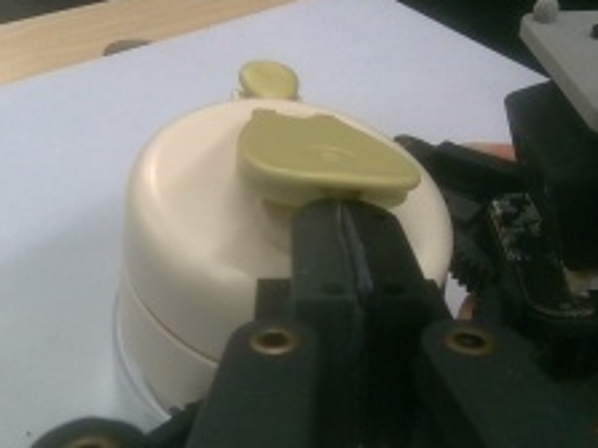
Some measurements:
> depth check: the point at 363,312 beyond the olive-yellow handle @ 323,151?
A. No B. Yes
A.
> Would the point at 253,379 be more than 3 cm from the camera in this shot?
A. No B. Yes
B.
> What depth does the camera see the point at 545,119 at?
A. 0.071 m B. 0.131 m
B.
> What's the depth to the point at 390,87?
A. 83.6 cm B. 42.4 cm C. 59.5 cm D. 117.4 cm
B.
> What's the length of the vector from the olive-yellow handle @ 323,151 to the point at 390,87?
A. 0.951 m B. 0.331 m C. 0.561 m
B.
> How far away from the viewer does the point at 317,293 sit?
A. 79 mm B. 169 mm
A.
